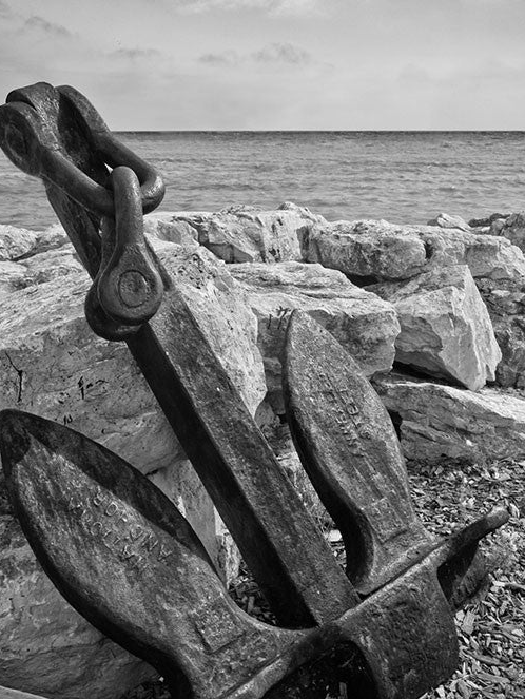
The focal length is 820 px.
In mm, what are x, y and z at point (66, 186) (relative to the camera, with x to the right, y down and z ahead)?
(-559, -468, 2324)

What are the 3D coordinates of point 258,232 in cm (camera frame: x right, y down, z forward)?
(-3, -92, 639)

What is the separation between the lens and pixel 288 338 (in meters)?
2.81

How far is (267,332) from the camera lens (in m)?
3.59

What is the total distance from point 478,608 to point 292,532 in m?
0.84

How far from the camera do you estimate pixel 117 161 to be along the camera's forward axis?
250 centimetres

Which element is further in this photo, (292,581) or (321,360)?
(321,360)

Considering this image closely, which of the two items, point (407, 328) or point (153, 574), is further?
point (407, 328)

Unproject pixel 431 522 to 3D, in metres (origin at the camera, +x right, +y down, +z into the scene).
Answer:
(0.69, 0.70, 3.33)

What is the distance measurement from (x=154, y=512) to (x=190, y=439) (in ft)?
0.92

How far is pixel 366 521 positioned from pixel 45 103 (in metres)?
1.65

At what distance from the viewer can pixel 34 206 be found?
16.5 metres

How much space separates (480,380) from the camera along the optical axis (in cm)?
447

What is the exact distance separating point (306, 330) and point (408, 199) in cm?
1623

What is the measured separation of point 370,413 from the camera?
9.12ft

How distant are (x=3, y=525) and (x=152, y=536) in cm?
61

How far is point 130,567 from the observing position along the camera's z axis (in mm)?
2166

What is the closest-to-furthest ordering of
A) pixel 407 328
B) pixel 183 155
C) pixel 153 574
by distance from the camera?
1. pixel 153 574
2. pixel 407 328
3. pixel 183 155

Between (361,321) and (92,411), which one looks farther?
(361,321)

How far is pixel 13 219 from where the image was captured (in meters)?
14.2

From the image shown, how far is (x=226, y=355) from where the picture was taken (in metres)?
2.93

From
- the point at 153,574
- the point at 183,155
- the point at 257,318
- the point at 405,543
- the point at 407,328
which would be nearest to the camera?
the point at 153,574

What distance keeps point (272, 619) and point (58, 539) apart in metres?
0.99
